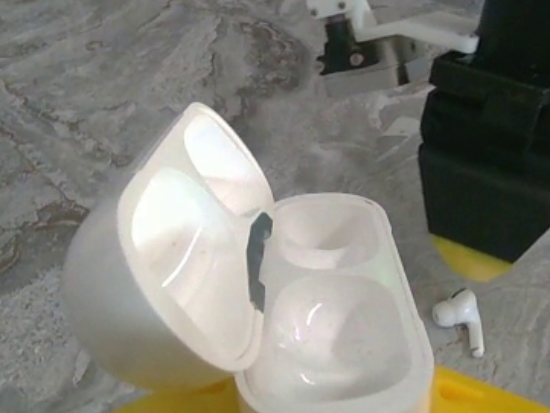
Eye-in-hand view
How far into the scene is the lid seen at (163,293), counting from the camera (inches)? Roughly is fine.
2 in
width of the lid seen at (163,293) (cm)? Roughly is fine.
2 cm
